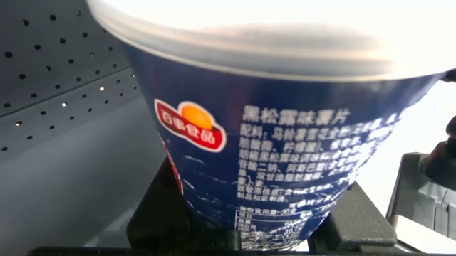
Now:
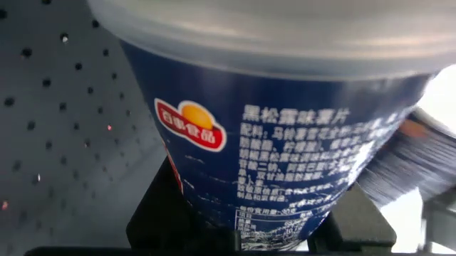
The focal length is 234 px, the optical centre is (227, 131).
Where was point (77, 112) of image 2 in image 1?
[87, 22]
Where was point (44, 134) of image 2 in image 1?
[61, 29]
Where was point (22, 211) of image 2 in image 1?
[34, 90]
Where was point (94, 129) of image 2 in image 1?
[98, 45]
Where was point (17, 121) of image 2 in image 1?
[45, 9]
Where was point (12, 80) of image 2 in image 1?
out of view
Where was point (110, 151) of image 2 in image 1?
[108, 72]
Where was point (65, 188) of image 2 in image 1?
[68, 88]
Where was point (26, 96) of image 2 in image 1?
out of view
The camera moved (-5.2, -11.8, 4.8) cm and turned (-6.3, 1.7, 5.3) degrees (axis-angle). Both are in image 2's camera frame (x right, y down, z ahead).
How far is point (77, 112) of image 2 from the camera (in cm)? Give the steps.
Match in image 1: (87, 22)
Lens distortion: small
Corrected for the turn = (87, 22) rotated by (6.3, -1.7, -5.3) degrees = (57, 2)
Shift in y = 2 - 112 = -110 px
Pixels from centre = 2 - 131 = -129 px
Depth = (focal length * move down - pixels from centre * move ahead) / shift = (234 * (-11.8) - (-129) * 4.8) / (-110) = (-2761.2 - (-619.2)) / (-110) = -2142 / (-110) = 19.5 cm
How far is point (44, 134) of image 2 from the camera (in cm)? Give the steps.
Match in image 1: (61, 29)
Lens distortion: small
Corrected for the turn = (61, 29) rotated by (6.3, -1.7, -5.3) degrees = (30, 12)
Shift in y = 12 - 134 = -122 px
Pixels from centre = 12 - 131 = -119 px
Depth = (focal length * move down - pixels from centre * move ahead) / shift = (234 * (-11.8) - (-119) * 4.8) / (-122) = (-2761.2 - (-571.2)) / (-122) = -2190 / (-122) = 18.0 cm
